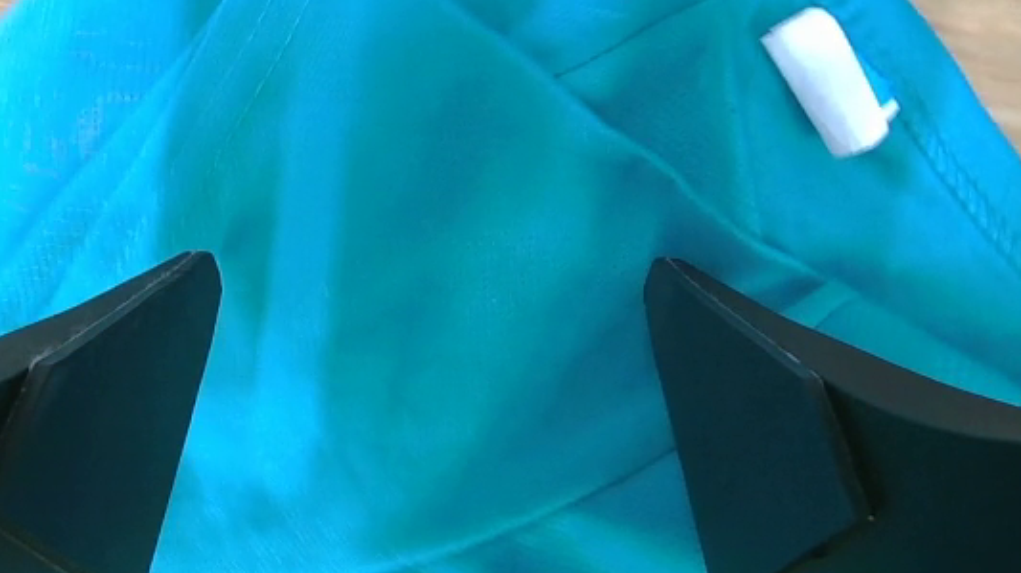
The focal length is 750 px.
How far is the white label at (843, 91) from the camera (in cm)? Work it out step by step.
Physical size ≈ 2.8 cm
Edges: (795, 14), (878, 146)
Apparent size = √((878 − 795)² + (146 − 14)²) = 156 px
Depth = focal length × physical size ÷ apparent size = 750 × 2.8 ÷ 156 = 13.5 cm
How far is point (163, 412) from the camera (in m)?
0.122
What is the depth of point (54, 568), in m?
0.089
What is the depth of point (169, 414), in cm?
12.4
